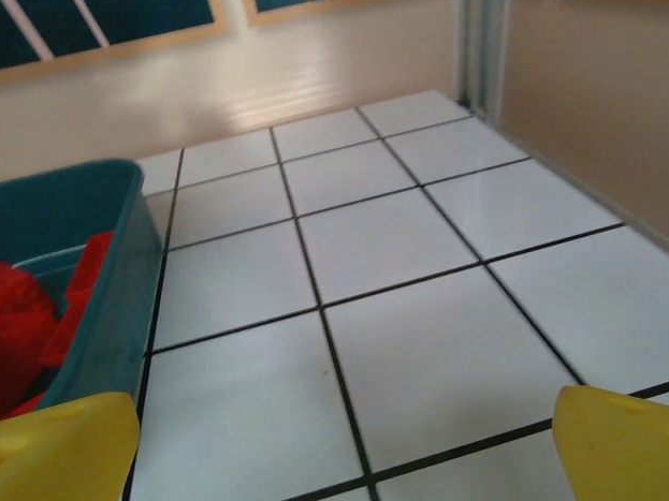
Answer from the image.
Find the distance between the spot at (194, 314) and the camera. In cm, please. I'd estimate 25.5 centimeters.
Could you work out the distance between the spot at (151, 295) and the spot at (302, 460) in cm? Around 14.9 centimeters, point to point.
depth from camera for the spot at (302, 460)
In cm, please. 17.5 centimeters from the camera.
Please identify which of the spot at (432, 245) and the spot at (211, 451) is nearest the camera. The nearer one is the spot at (211, 451).
